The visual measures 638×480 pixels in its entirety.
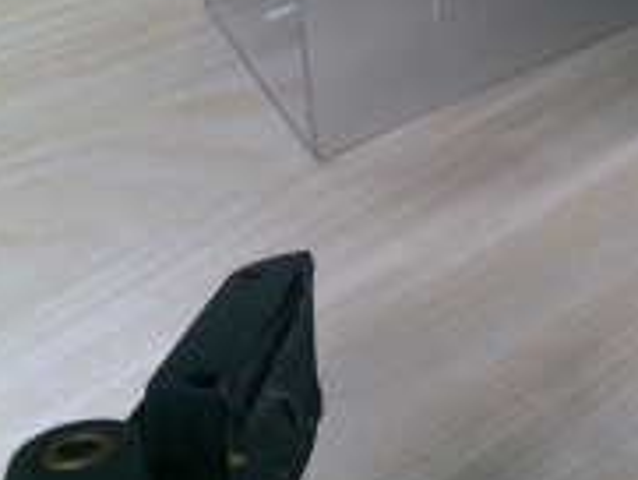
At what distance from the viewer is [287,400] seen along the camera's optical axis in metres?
0.090

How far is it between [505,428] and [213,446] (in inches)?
3.33

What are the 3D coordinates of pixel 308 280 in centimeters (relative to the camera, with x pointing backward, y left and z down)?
(-10.2, 0.1, 0.5)

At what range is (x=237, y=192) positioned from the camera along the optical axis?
0.180m

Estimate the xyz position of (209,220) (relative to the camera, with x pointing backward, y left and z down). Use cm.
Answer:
(-17.6, 2.3, -0.4)

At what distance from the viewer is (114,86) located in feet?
0.662

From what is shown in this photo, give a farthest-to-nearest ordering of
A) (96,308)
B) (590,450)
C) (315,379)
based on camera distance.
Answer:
(96,308)
(590,450)
(315,379)

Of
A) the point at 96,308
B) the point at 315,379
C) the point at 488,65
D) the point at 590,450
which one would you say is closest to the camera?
the point at 315,379

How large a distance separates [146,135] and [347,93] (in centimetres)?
5.2

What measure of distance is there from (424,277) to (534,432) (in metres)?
0.041

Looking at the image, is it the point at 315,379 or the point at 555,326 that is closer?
the point at 315,379

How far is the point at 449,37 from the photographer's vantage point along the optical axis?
172 mm

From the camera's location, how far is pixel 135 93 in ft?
0.657

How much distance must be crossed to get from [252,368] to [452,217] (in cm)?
10.1

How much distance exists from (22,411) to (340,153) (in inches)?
3.39

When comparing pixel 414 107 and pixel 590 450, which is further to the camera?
pixel 414 107

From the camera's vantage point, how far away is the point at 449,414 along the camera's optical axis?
145 millimetres

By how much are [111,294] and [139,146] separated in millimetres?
40

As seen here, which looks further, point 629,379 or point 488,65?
point 488,65

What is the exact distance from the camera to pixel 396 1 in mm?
157

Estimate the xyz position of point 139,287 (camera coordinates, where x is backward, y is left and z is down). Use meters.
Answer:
(-0.168, 0.037, 0.010)

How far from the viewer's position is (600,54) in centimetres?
19.7

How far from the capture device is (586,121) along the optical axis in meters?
0.184
